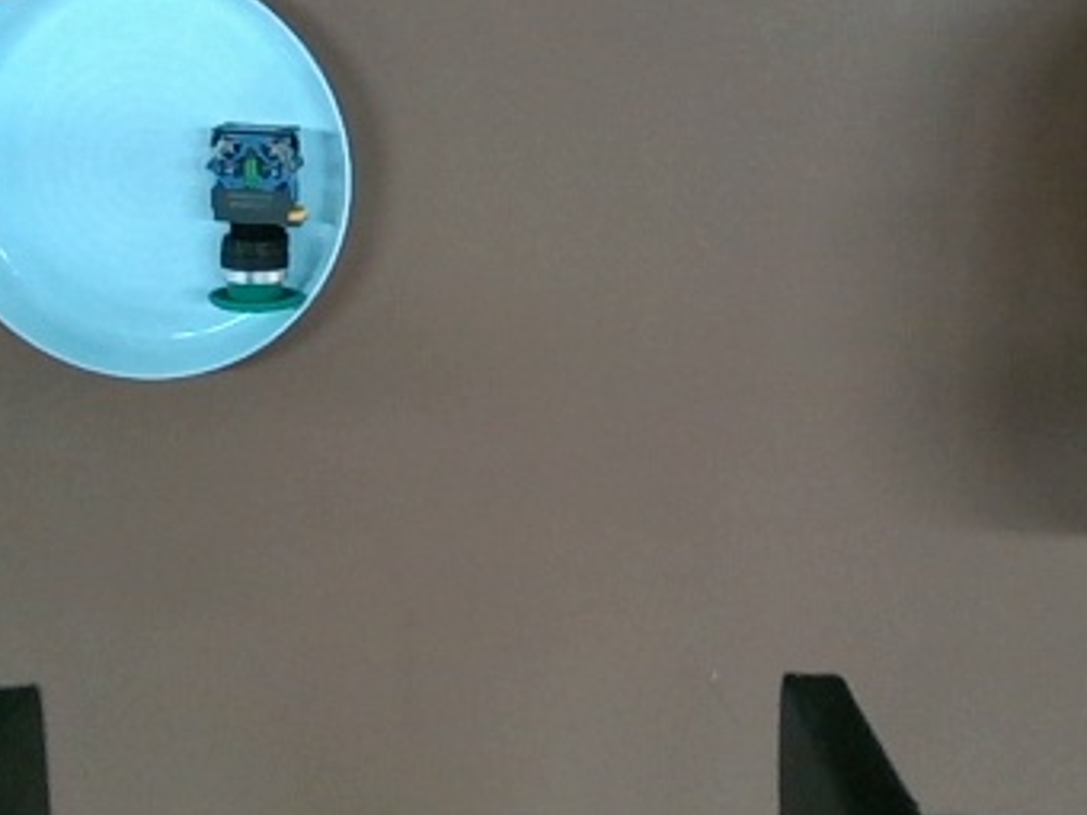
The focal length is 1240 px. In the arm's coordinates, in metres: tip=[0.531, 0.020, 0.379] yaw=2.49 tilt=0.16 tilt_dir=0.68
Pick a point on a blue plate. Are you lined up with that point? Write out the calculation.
Blue plate: at (81, 97)
Spot straight below the gripper: (509, 159)
Error right in the image ≈ -0.184 m
Error up in the image ≈ 0.031 m
Image right, in the arm's axes = (cos(yaw), sin(yaw)) = (cos(2.49), sin(2.49)) = (-0.795, 0.606)
Image up, in the arm's axes = (-sin(yaw), cos(yaw)) = (-0.606, -0.795)
Move = error right · image right + error up · image up = -0.184 · (-0.795, 0.606) + 0.031 · (-0.606, -0.795) = (0.127, -0.136) m
Target = tip + move = (0.531, 0.020) + (0.127, -0.136) = (0.658, -0.116) m
Length of the move = √(0.127² + (-0.136)²) = 0.186 m
Lined up (within 0.02 m)? 0.186 ≥ 0.02, so no
